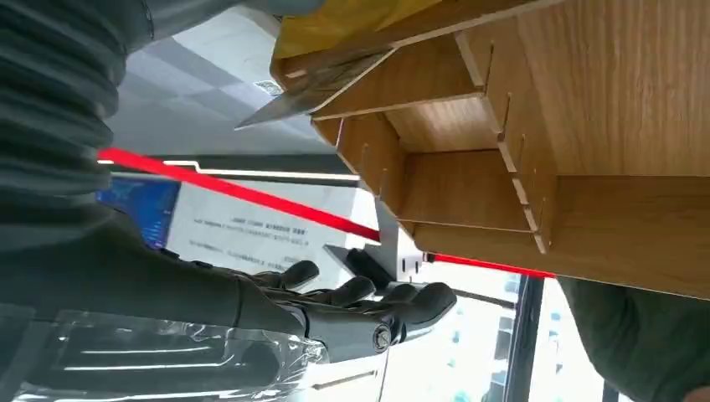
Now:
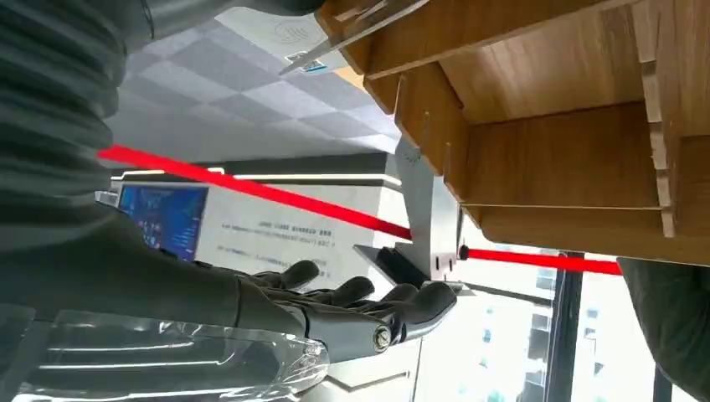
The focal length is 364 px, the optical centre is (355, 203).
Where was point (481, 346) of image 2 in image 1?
[450, 347]
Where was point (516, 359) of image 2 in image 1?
[482, 360]
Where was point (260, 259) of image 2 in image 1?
[233, 255]
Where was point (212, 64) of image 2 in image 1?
[189, 58]
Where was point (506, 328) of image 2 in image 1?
[475, 330]
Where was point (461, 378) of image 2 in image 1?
[427, 377]
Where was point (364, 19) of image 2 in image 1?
[311, 78]
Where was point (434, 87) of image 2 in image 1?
[374, 123]
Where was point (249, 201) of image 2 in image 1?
[222, 197]
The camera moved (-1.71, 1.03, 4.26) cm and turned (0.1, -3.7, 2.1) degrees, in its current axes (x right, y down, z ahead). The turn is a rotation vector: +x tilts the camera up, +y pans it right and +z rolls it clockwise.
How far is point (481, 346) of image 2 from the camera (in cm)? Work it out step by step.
Same point in image 1: (450, 347)
Lens distortion: small
With the camera's turn undone = (450, 347) rotated by (-0.1, 3.7, -2.1) degrees = (481, 347)
Disparity in y = 347 - 346 = 1 px, too small to triangulate
Depth: about 334.4 cm
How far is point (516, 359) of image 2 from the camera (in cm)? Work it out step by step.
Same point in image 1: (482, 360)
Lens distortion: small
With the camera's turn undone = (482, 360) rotated by (-0.1, 3.7, -2.1) degrees = (515, 359)
Disparity in x = 515 - 516 = -1 px, too small to triangulate
Depth: about 313.7 cm
